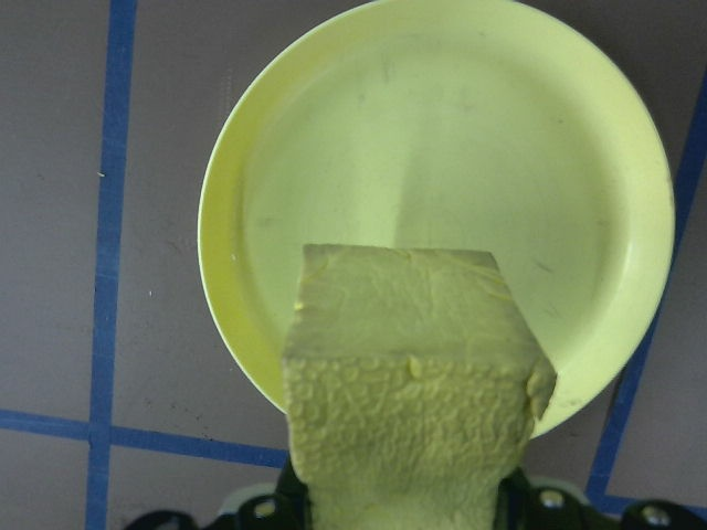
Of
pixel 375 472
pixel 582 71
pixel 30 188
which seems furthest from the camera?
pixel 30 188

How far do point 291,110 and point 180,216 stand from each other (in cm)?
6.7

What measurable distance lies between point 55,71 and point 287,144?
0.099m

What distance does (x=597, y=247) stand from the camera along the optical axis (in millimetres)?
221

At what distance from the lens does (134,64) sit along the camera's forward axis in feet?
0.683

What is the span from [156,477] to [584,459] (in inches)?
8.25

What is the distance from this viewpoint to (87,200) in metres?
0.220

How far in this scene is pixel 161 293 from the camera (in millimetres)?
229

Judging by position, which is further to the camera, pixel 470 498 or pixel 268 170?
pixel 268 170

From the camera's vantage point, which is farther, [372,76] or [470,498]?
[372,76]

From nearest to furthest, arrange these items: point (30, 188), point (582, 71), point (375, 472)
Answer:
point (375, 472)
point (582, 71)
point (30, 188)

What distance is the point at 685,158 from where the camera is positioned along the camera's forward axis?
0.711 feet

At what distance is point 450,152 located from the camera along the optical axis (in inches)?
8.44

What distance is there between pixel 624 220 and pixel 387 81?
0.115 metres

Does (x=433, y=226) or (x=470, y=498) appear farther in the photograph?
(x=433, y=226)

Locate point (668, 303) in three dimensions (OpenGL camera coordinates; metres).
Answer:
(0.141, -0.018, -0.231)

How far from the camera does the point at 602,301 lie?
0.222 metres

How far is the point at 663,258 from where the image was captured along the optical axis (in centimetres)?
20.9

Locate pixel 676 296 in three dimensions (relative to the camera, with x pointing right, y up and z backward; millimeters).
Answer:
(144, -15, -230)

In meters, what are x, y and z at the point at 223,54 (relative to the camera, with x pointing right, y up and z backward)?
(-0.055, 0.085, -0.208)

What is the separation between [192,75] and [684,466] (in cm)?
29.1

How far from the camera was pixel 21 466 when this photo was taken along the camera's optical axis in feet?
0.815

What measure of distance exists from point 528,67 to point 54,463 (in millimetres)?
282
